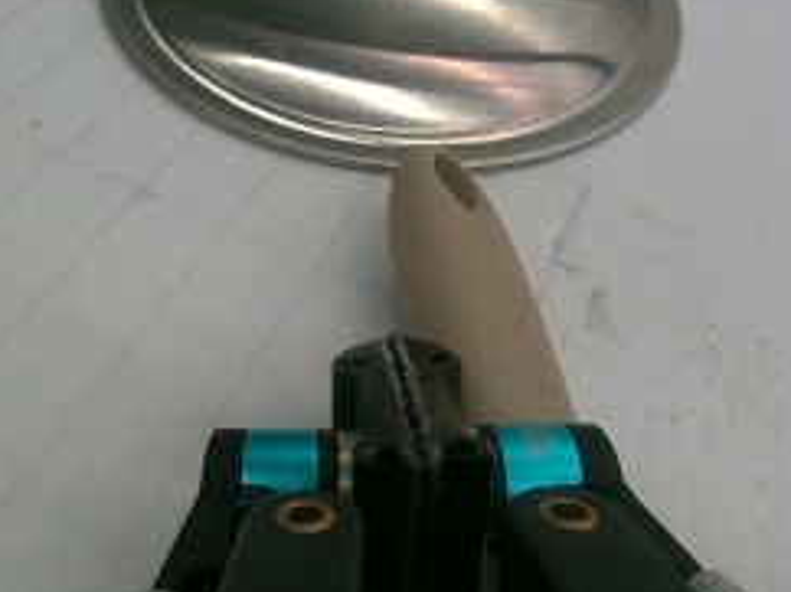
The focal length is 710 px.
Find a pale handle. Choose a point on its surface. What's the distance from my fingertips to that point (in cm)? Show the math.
Where the fingertips would meet: pixel (373, 416), depth ≈ 11.2 cm
Pale handle: pixel (469, 309), depth ≈ 9.6 cm
Forward = object depth − fingertip depth = 9.6 − 11.2 = -1.6 cm
Right of the fingertips ≈ 1.2 cm
Down from the fingertips ≈ -1.5 cm
Distance = √(forward² + right² + down²) = √((-1.6)² + 1.2² + (-1.5)²) = 2.5 cm
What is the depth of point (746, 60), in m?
0.18
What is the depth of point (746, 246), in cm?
14.2
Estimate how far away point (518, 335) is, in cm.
9.4
